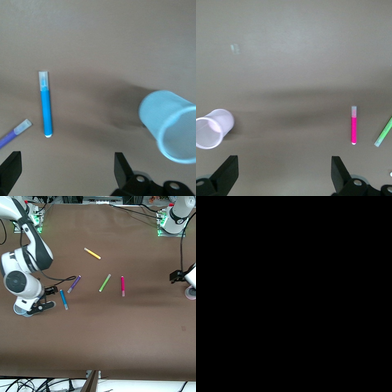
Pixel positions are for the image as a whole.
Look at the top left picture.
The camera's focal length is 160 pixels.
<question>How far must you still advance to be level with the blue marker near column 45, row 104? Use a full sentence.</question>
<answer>The remaining forward travel before the fingers are even with the blue marker near column 45, row 104 is 13.9 centimetres.</answer>
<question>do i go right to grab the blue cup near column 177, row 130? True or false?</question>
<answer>True.</answer>
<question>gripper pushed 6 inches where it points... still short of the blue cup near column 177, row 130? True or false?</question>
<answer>False.</answer>
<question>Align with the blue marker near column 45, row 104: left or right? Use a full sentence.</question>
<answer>To grasp the blue marker near column 45, row 104, the jaws have to slide left.</answer>
